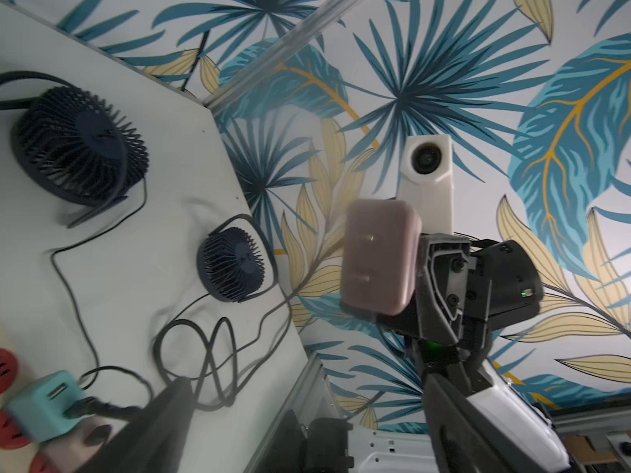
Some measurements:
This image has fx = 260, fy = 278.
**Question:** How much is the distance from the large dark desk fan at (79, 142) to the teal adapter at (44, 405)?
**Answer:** ~256 millimeters.

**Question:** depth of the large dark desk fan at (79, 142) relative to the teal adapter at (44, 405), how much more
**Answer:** ~107 millimeters.

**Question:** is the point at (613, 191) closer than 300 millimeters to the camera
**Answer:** No.

